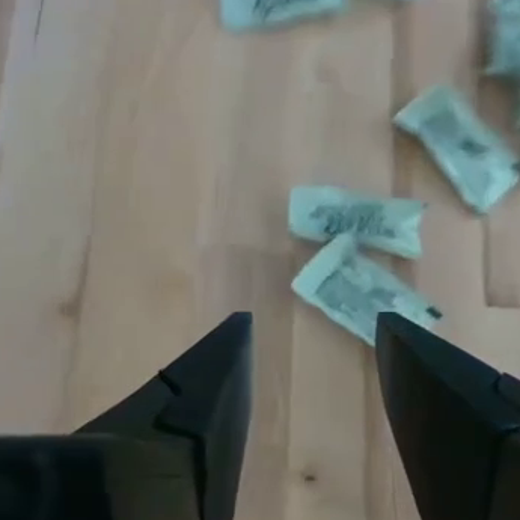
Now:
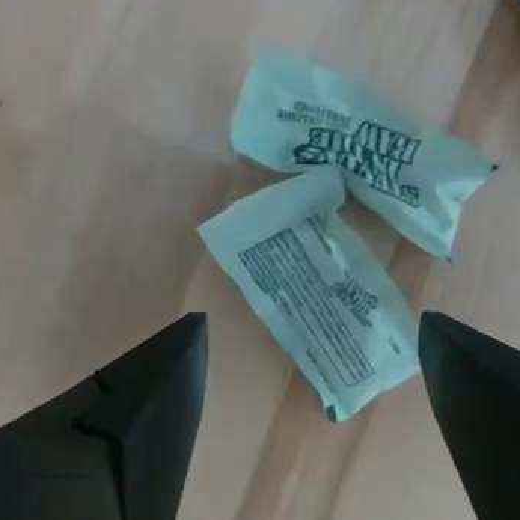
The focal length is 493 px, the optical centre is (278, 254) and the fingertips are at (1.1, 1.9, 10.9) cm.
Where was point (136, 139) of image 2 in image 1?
[242, 252]
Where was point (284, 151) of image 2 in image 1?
[320, 231]
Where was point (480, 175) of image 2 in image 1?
[419, 212]
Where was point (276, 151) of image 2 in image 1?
[316, 231]
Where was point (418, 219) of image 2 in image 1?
[398, 243]
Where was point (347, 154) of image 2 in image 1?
[351, 223]
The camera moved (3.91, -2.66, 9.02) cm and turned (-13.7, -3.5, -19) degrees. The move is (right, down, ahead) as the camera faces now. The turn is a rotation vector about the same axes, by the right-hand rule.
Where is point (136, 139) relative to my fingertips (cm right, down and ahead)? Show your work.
In image 1: (242, 252)
Lens distortion: small
With the camera's turn undone = (242, 252) rotated by (13.7, 3.5, 19) degrees = (294, 127)
Parallax in x = 294 - 136 = 158 px
Pixels from centre = 294 - 278 = 16 px
Depth = (focal length * move right - pixels from centre * move ahead) / parallax = (493 * 3.91 - 16 * 9.02) / 158 = (1927.63 - 144.32) / 158 = 1783.31 / 158 = 11.3 cm
Right of the camera = (x - centre x) * depth / focal length = (136 - 278) * 11.3 / 493 = -3.3 cm
Down from the camera = (y - centre y) * depth / focal length = (139 - 254) * 11.3 / 493 = -2.6 cm
From the fingertips = (right, down, depth) - fingertips = (-3.3, -2.6, 11.3) - (1.1, 1.9, 10.9) = (-4.4, -4.5, 0.4) cm
Would the fingertips close on that exact spot? no
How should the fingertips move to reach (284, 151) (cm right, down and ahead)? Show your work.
In image 1: (320, 231)
Lens distortion: small
With the camera's turn undone = (320, 231) rotated by (13.7, 3.5, 19) degrees = (378, 132)
Parallax in x = 378 - 284 = 94 px
Pixels from centre = 378 - 278 = 100 px
Depth = (focal length * move right - pixels from centre * move ahead) / parallax = (493 * 3.91 - 100 * 9.02) / 94 = (1927.63 - 902) / 94 = 1025.63 / 94 = 10.9 cm
Right of the camera = (x - centre x) * depth / focal length = (284 - 278) * 10.9 / 493 = 0.1 cm
Down from the camera = (y - centre y) * depth / focal length = (151 - 254) * 10.9 / 493 = -2.3 cm
From the fingertips = (right, down, depth) - fingertips = (0.1, -2.3, 10.9) - (1.1, 1.9, 10.9) = (-1.0, -4.2, 0.0) cm
Would the fingertips close on that exact spot? no
